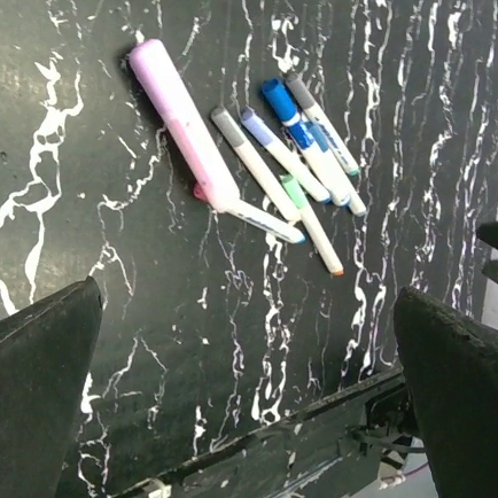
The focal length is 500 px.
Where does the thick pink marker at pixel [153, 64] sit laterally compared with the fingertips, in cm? 5.6 centimeters to the left
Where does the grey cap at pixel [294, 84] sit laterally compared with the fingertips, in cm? 3.5 centimeters to the right
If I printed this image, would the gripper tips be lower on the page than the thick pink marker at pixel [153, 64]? yes
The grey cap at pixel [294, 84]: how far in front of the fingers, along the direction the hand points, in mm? around 259 millimeters
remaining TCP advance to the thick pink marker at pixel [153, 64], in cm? around 17.6 centimeters
